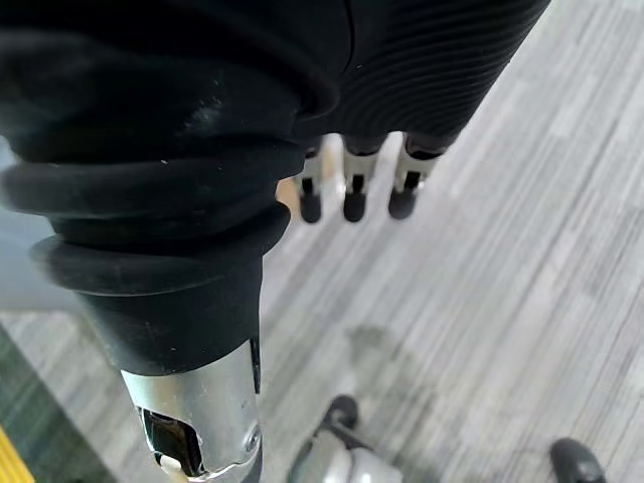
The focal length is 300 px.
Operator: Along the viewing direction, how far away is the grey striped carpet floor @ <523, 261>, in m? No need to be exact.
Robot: Depth: 0.56 m.
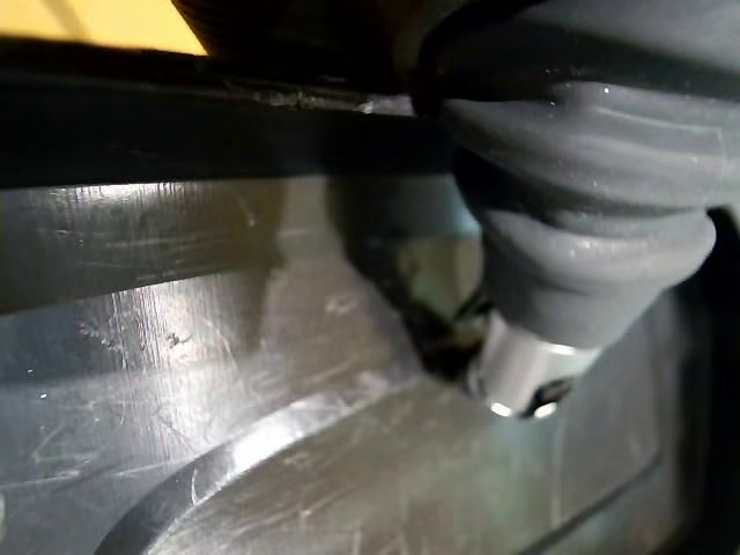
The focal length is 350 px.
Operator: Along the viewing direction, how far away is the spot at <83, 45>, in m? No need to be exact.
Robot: Depth: 0.08 m.
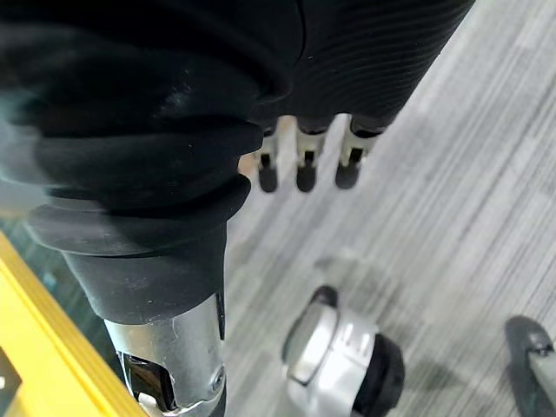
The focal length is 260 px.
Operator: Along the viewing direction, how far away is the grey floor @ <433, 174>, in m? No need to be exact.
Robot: Depth: 0.55 m.
